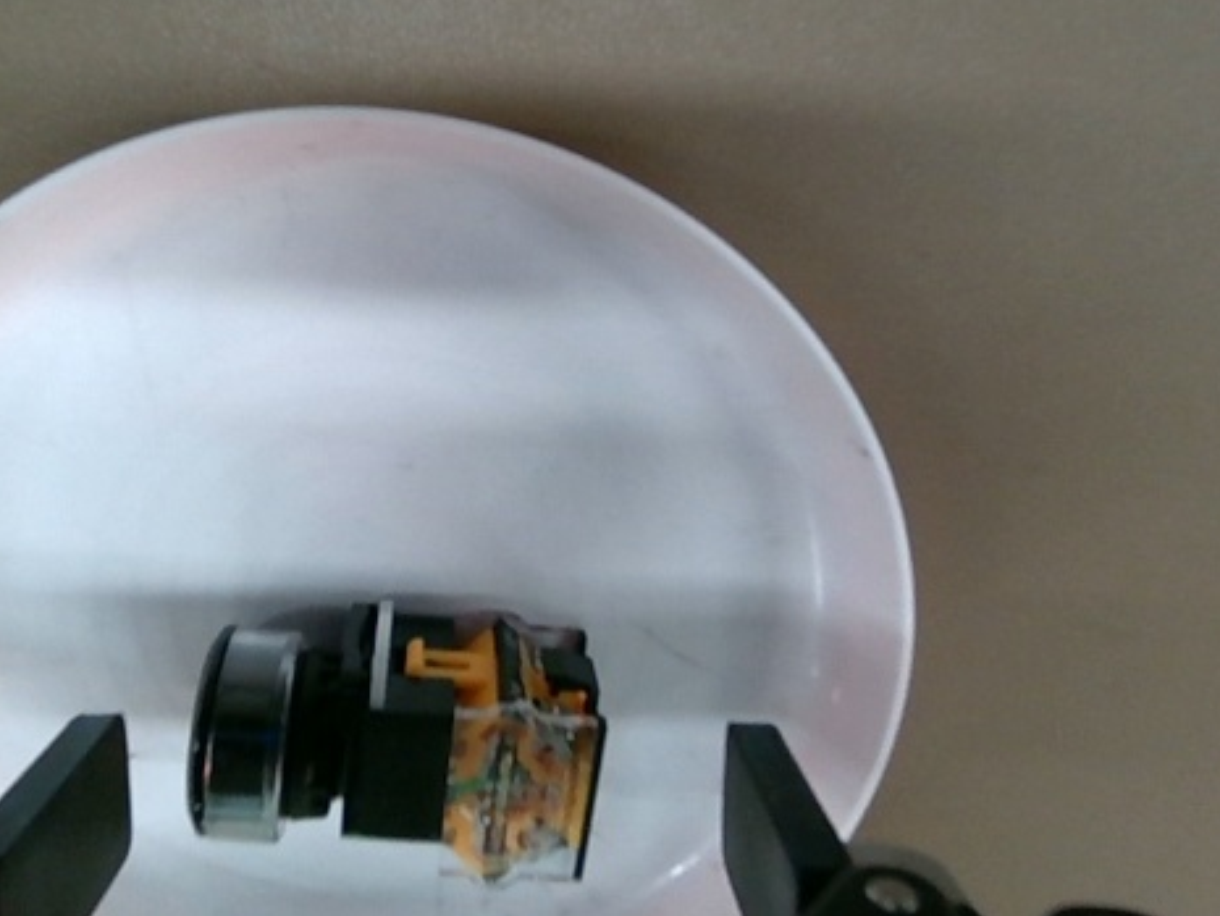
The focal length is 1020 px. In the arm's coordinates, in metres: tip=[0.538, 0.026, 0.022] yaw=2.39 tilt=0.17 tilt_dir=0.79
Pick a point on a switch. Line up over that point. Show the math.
Switch: at (405, 754)
Where the gripper would land: (436, 746)
Offset right in the image ≈ -0.006 m
Offset up in the image ≈ -0.001 m
Image right, in the arm's axes = (cos(yaw), sin(yaw)) = (cos(2.39), sin(2.39)) = (-0.731, 0.683)
Image up, in the arm's axes = (-sin(yaw), cos(yaw)) = (-0.683, -0.731)
Move = offset right × image right + offset up × image up = -0.006 × (-0.731, 0.683) + (-0.001) × (-0.683, -0.731) = (0.005, -0.003) m
Target = tip + move = (0.538, 0.026) + (0.005, -0.003) = (0.543, 0.023) m
Length of the move = √(0.005² + (-0.003)²) = 0.006 m
Lined up before the move (within 0.02 m)? 0.006 < 0.02, so yes
